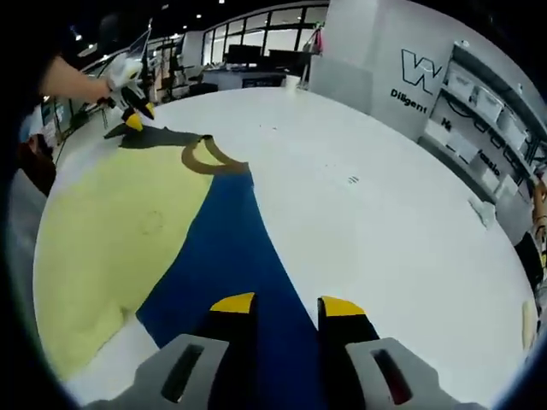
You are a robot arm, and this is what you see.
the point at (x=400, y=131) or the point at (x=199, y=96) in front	The point at (x=199, y=96)
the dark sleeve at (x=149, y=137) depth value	28.7cm
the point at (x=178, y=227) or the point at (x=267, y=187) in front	The point at (x=178, y=227)
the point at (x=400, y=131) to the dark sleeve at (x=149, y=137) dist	247.5cm
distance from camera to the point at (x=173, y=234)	15.6cm
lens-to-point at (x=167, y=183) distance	20.2cm
